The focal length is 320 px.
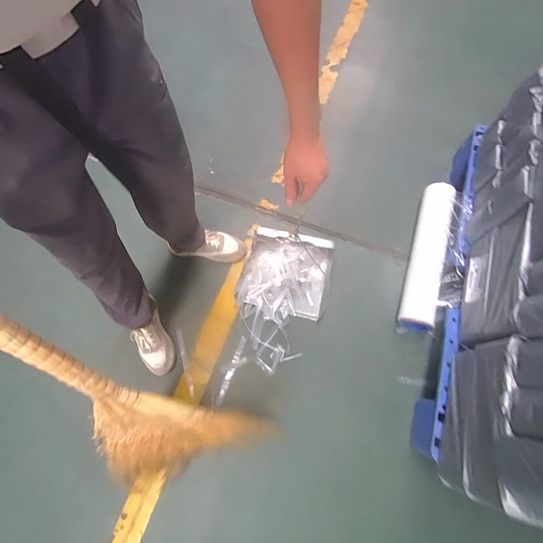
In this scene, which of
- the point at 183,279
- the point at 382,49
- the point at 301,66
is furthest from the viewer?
the point at 382,49

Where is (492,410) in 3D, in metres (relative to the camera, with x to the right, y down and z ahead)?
(0.437, 0.276, 0.639)

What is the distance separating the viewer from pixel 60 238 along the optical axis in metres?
0.62

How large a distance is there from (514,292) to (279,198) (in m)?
0.77

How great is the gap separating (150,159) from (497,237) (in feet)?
2.76

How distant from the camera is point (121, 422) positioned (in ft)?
2.32

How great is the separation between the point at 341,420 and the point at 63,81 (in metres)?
1.04

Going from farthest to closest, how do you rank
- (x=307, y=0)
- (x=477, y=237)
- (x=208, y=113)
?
(x=208, y=113) → (x=477, y=237) → (x=307, y=0)

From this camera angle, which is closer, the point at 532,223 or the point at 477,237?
the point at 532,223

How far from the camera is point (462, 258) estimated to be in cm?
94.8

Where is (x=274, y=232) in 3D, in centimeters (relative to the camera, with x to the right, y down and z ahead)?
(1.1, -12.1, 101.0)

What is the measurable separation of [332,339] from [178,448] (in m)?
0.56

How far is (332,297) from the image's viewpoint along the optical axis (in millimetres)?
1108

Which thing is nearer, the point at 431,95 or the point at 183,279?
the point at 183,279

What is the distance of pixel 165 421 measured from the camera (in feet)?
2.41

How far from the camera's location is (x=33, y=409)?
1.34 metres

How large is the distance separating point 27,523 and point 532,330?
1695 millimetres

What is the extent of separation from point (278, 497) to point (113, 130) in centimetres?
103.5

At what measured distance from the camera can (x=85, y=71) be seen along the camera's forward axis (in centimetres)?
43.1

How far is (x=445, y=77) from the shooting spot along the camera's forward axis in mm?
1462

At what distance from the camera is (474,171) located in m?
1.02

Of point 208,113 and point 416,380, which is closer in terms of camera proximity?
point 416,380

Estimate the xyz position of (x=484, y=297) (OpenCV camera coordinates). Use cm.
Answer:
(53.8, 6.5, 81.7)
